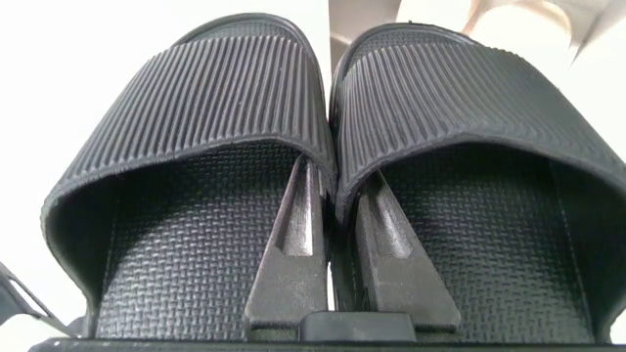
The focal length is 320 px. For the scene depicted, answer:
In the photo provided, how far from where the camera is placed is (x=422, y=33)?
141mm

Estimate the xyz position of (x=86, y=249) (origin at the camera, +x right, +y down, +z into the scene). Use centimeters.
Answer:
(-7.0, 2.4, 9.9)

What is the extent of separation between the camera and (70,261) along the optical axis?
0.092 meters

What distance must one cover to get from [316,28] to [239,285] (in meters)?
0.392

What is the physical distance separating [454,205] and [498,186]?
0.019 meters

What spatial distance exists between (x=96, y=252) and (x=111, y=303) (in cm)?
1.7

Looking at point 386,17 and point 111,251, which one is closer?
point 111,251

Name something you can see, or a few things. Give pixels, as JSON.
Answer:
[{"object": "black slippers", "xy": [225, 108]}]

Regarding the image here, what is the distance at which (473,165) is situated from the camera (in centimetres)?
11.7

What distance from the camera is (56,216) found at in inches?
3.41

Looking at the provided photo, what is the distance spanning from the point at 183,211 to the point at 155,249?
0.049 ft

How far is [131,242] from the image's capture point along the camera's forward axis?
0.107 m

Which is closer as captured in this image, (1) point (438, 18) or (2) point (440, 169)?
(2) point (440, 169)

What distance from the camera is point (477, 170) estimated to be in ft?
0.380

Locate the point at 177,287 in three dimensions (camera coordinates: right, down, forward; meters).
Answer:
(-0.041, 0.035, 0.097)

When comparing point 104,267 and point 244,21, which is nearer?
point 104,267

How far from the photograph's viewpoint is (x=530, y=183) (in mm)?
112

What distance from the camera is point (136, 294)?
98 millimetres
